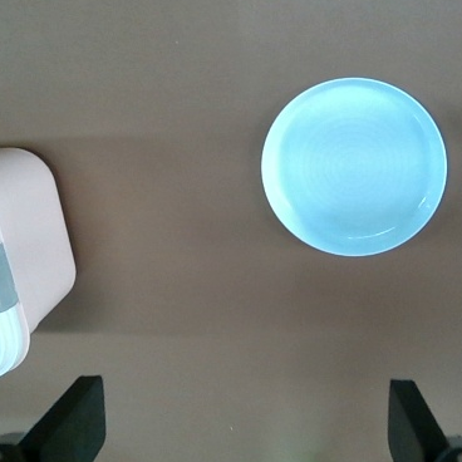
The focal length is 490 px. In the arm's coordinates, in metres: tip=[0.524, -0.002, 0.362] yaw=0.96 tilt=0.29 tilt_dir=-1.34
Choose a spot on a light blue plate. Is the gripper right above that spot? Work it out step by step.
Light blue plate: pixel (353, 167)
Going straight down, the gripper lands at: (336, 160)
Gap right in the image: about 0.018 m
Gap up in the image: about -0.006 m
Image right, in the arm's axes = (cos(yaw), sin(yaw)) = (cos(0.96), sin(0.96)) = (0.574, 0.819)
Image up, in the arm's axes = (-sin(yaw), cos(yaw)) = (-0.819, 0.574)
Move = gap right * image right + gap up * image up = 0.018 * (0.574, 0.819) + (-0.006) * (-0.819, 0.574) = (0.015, 0.011) m
Goal = tip + move = (0.524, -0.002) + (0.015, 0.011) = (0.539, 0.009) m
Distance to move = sqrt(0.015^2 + 0.011^2) = 0.019 m
Lined up (within 0.02 m)? 0.019 < 0.02, so yes
